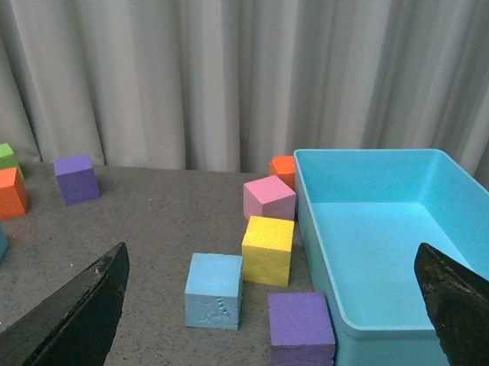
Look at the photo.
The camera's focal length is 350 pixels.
Is the block located at (213, 288) small enough across to fit a 40 millimetres opening? Format: JSON
Answer: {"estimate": false}
What is the depth value of the block located at (213, 288) in mm? Format: JSON
Answer: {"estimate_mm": 378}
